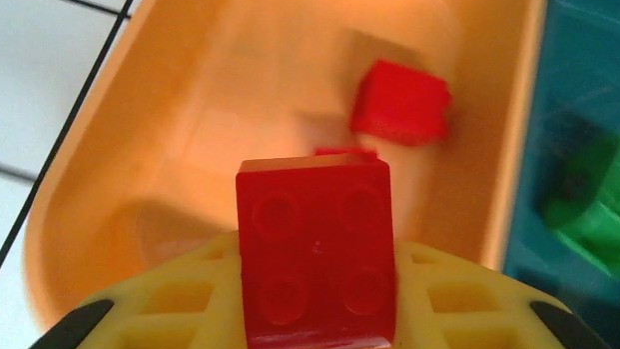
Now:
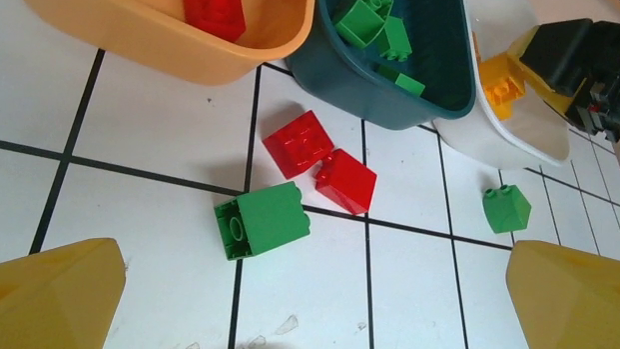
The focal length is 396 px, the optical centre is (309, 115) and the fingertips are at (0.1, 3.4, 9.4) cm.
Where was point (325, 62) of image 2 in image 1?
out of view
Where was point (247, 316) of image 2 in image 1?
out of view
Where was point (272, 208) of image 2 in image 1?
out of view
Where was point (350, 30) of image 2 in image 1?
[582, 246]
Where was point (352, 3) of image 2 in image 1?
[586, 205]
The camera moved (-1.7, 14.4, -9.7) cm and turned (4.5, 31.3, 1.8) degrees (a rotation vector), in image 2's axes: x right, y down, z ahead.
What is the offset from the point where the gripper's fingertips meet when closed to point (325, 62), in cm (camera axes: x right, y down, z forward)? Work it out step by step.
Same point in image 1: out of view, so can't triangulate
Depth by eye ≈ 26.3 cm
Right of the camera = (x − centre x) × depth ÷ focal length = (325 − 309) × 26.3 ÷ 396 = 1.1 cm
Down from the camera = (y − centre y) × depth ÷ focal length = (62 − 115) × 26.3 ÷ 396 = -3.5 cm
Offset = (right, down, depth) − fingertips = (1.1, -3.5, 26.3) − (0.1, 3.4, 9.4) = (1.0, -6.9, 16.9) cm
Would the fingertips close on that exact spot? no
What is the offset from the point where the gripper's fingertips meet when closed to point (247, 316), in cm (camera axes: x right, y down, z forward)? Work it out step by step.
Same point in image 1: out of view, so can't triangulate
Depth by eye ≈ 21.7 cm
Right of the camera = (x − centre x) × depth ÷ focal length = (247 − 309) × 21.7 ÷ 396 = -3.4 cm
Down from the camera = (y − centre y) × depth ÷ focal length = (316 − 115) × 21.7 ÷ 396 = 11.0 cm
Offset = (right, down, depth) − fingertips = (-3.4, 11.0, 21.7) − (0.1, 3.4, 9.4) = (-3.5, 7.6, 12.3) cm
Would the fingertips close on that exact spot? no
